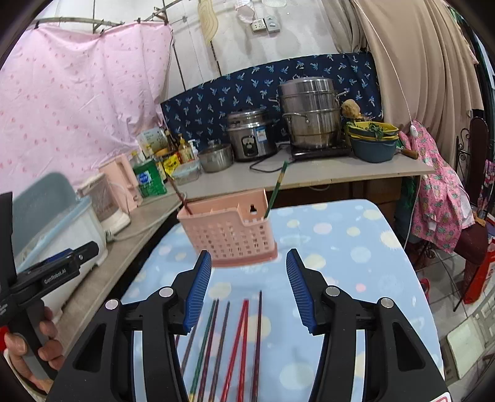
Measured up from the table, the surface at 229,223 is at 4.5 inches.
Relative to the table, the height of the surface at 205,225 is 4.6 inches.
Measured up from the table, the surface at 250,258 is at 0.6 inches.
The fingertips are 8.4 inches off the table.
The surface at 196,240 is 3.1 inches above the table.
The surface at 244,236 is 2.9 inches above the table.
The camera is 12.1 inches above the table.
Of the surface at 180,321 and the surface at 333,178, the surface at 333,178 is lower.
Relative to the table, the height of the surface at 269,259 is 0.0 inches.
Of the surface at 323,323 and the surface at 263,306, the surface at 323,323 is higher.
